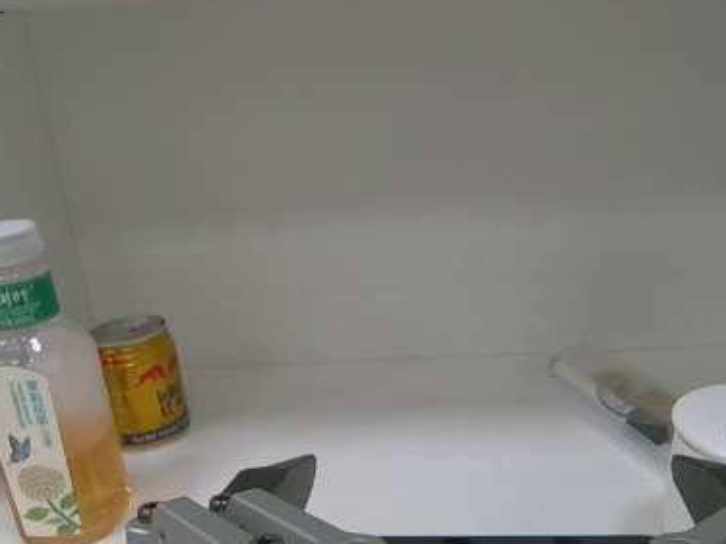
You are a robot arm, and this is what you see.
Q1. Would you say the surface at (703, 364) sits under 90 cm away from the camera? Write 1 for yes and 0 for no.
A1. 1

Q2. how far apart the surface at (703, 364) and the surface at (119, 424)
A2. 48.9 cm

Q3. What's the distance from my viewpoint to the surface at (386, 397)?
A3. 65.7 cm

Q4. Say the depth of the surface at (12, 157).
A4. 64.8 cm

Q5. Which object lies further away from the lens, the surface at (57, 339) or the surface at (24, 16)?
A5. the surface at (24, 16)

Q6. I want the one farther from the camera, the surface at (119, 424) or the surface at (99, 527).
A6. the surface at (119, 424)

